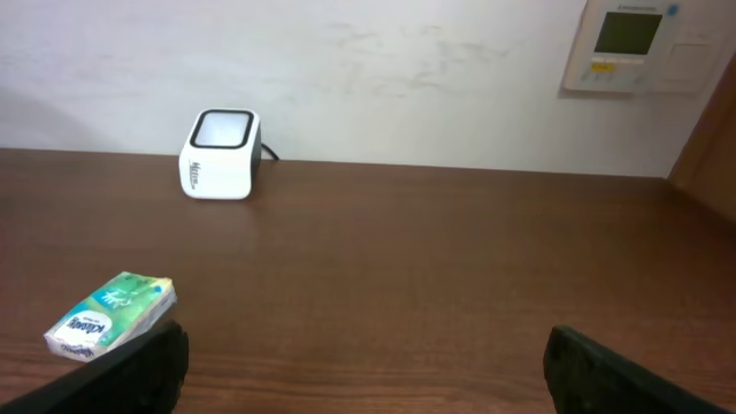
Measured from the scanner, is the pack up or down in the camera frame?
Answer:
down
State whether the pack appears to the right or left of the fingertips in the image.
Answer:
left
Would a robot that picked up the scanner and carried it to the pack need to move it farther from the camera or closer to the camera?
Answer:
closer
